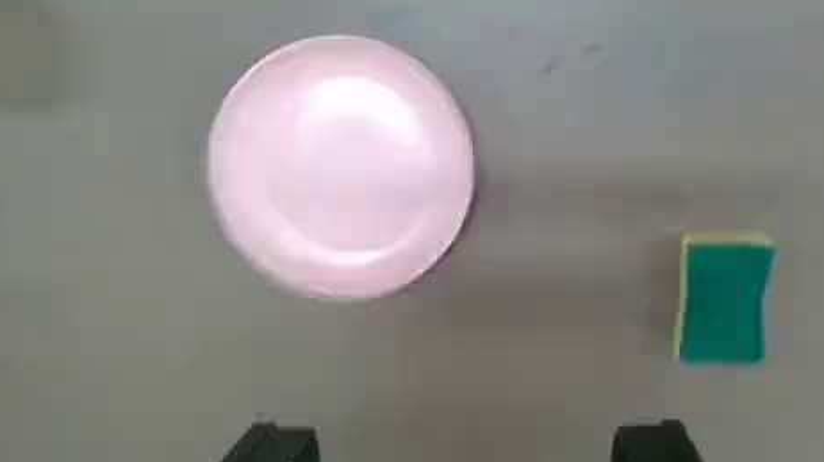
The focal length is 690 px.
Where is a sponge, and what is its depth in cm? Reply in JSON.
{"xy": [725, 305], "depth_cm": 54.2}
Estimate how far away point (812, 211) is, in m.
0.55
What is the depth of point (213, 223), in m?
0.55
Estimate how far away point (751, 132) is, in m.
0.54
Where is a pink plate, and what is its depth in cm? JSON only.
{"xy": [341, 168], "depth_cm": 53.8}
